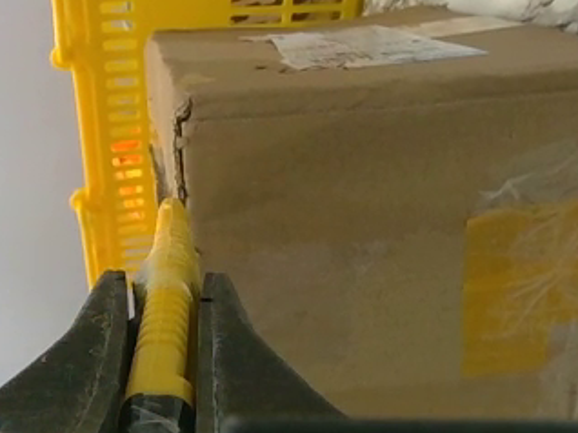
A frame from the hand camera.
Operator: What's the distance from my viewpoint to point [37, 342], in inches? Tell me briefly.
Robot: Point [37, 342] is at a depth of 36.9 inches.
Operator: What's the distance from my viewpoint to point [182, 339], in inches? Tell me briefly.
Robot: Point [182, 339] is at a depth of 4.5 inches.
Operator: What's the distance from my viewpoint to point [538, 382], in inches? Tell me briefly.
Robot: Point [538, 382] is at a depth of 11.1 inches.
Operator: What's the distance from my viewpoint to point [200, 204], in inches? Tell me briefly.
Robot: Point [200, 204] is at a depth of 8.8 inches.
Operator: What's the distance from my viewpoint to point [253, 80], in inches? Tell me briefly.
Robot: Point [253, 80] is at a depth of 8.8 inches.
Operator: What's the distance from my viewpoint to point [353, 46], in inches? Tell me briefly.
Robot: Point [353, 46] is at a depth of 11.6 inches.
